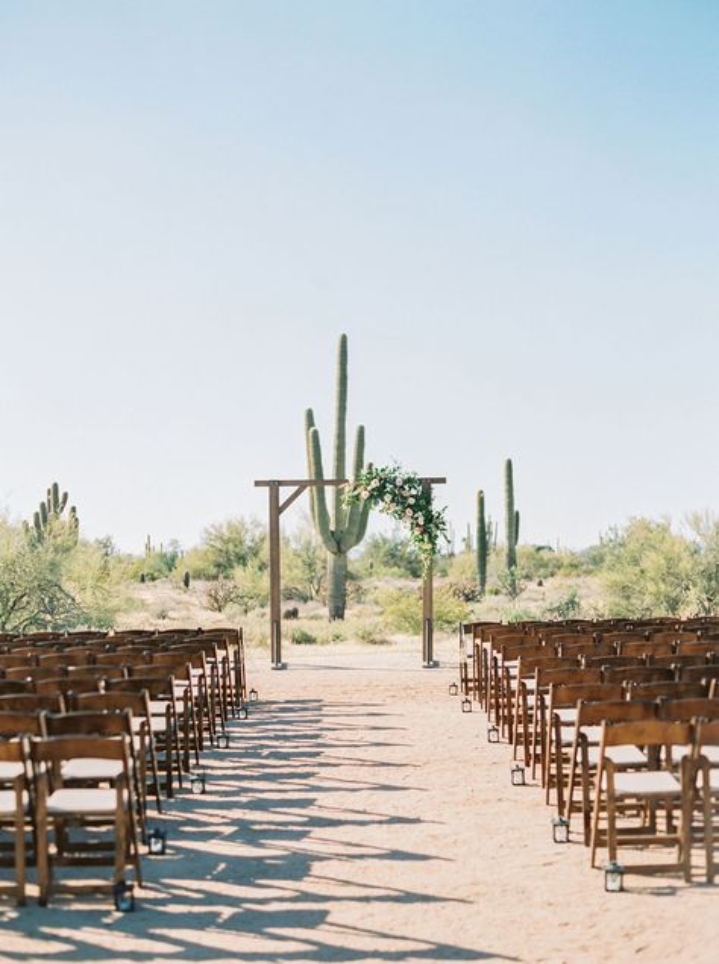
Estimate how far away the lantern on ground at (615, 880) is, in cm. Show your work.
Opposite edges: (613, 862), (613, 893)
Real span: about 16.0 cm
Span in the image = 893 - 862 = 31 px
Focal length: about 1310 px
Distance = focal length * real span / span in the image = 1310 * 16.0 / 31 = 676.1 cm
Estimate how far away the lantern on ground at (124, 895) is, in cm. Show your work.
Opposite edges: (123, 881), (123, 913)
Real span: about 16.2 cm
Span in the image = 913 - 881 = 32 px
Distance = focal length * real span / span in the image = 1310 * 16.2 / 32 = 663.2 cm
